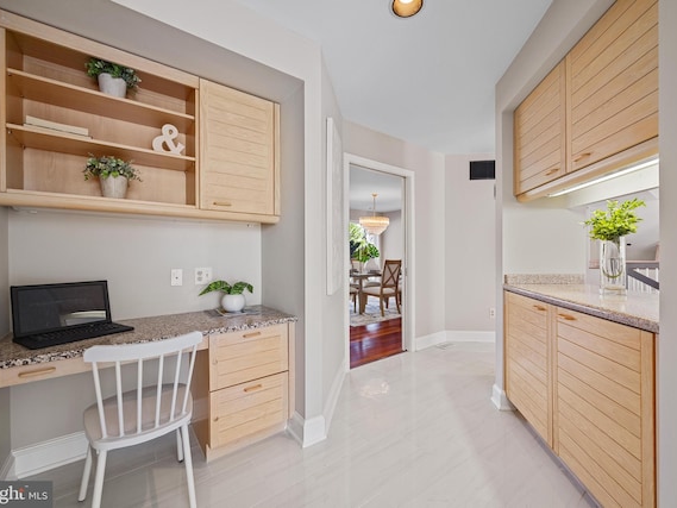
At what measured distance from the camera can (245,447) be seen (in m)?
1.81

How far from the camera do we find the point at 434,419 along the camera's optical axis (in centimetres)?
205

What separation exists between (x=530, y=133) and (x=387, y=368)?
2.38 m

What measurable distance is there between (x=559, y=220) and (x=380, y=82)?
171 cm

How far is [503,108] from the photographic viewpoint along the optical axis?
213cm

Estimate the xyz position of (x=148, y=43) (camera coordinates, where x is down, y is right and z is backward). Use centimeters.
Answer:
(-104, -93, -151)

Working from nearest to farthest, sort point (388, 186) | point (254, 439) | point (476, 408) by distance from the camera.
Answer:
point (254, 439) < point (476, 408) < point (388, 186)

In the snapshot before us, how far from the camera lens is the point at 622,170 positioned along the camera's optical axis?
1.36 metres

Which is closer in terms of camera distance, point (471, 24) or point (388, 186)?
point (471, 24)

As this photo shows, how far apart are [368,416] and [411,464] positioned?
53 cm

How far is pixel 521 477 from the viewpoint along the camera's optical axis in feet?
4.87

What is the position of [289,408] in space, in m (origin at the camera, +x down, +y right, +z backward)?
(0.96, -0.30, -1.85)

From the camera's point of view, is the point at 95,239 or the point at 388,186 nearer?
the point at 95,239

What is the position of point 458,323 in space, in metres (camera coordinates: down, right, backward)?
(0.90, 1.58, -3.80)

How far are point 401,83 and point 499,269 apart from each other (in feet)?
5.31

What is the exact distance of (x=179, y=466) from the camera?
165 centimetres

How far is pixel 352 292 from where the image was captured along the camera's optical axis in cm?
577

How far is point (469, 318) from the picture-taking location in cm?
377

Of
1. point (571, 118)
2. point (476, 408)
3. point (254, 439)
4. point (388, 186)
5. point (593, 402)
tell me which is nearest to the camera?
point (593, 402)

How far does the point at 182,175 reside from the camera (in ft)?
6.54

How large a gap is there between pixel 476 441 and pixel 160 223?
7.84 ft

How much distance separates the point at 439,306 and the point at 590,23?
3.02m

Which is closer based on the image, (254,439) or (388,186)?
(254,439)
